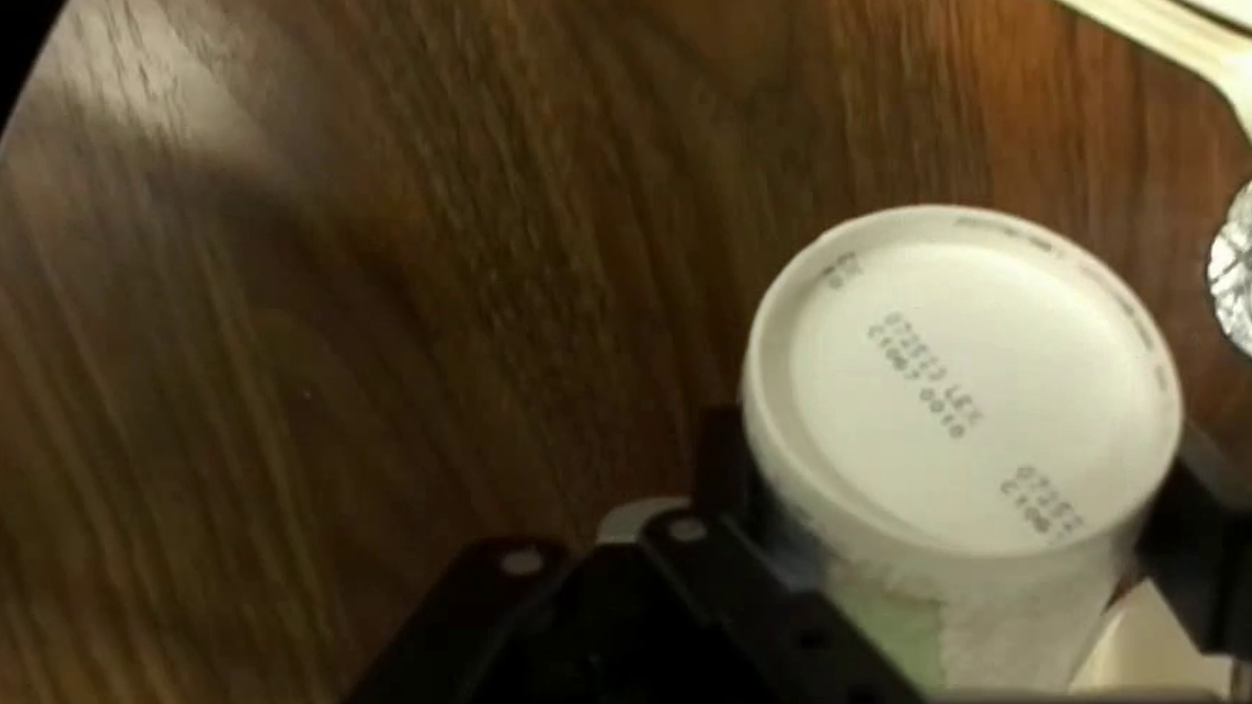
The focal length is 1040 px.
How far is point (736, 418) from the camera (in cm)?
15.5
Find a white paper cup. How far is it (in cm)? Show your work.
Position in the image: (962, 386)
Edge pixels: (750, 340), (1136, 533)
Span in pixels = sqrt((1136 - 750)**2 + (533 - 340)**2) = 432 px
Real span ~ 5.6 cm
Depth = focal length * real span / span in pixels = 1040 * 5.6 / 432 = 13.5 cm
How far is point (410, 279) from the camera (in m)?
0.229
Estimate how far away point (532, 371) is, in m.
0.242
